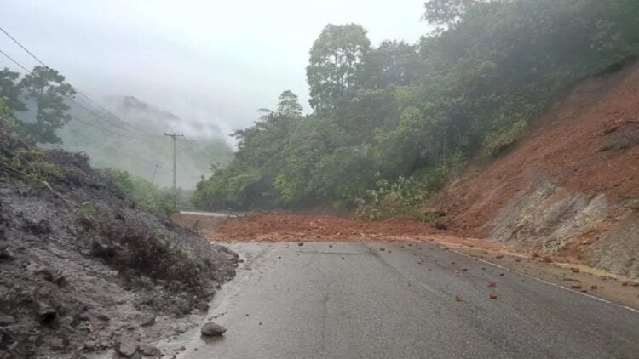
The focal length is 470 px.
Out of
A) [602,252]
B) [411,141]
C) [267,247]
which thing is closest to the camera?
[602,252]

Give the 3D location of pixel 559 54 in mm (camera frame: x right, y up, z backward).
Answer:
(13186, 6909, -25844)

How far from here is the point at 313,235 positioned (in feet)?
65.0

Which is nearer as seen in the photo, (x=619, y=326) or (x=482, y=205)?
(x=619, y=326)

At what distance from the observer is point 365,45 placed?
46.9 metres

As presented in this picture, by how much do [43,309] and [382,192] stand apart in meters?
24.5

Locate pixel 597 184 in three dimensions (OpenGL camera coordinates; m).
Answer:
(8.16, -0.14, -13.80)

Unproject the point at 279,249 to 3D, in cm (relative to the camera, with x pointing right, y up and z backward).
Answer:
(-127, -221, -1479)

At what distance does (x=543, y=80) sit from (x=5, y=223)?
25.9 m

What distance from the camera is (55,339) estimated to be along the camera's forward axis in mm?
4977

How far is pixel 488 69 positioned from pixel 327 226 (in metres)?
13.0

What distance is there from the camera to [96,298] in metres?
6.39

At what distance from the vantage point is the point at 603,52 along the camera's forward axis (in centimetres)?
2320

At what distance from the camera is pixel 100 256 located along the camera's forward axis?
7.74m

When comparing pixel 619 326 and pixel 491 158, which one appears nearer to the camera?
pixel 619 326

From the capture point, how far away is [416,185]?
2677 cm

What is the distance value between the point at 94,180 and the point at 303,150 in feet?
90.6

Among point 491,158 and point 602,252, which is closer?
point 602,252

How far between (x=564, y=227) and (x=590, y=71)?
1290 cm

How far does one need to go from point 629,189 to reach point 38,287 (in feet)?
44.0

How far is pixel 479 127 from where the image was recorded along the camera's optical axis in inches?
1015

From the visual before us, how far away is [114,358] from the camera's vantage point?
4.97m

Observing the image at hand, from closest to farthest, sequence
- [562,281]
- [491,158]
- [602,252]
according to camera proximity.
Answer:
1. [562,281]
2. [602,252]
3. [491,158]
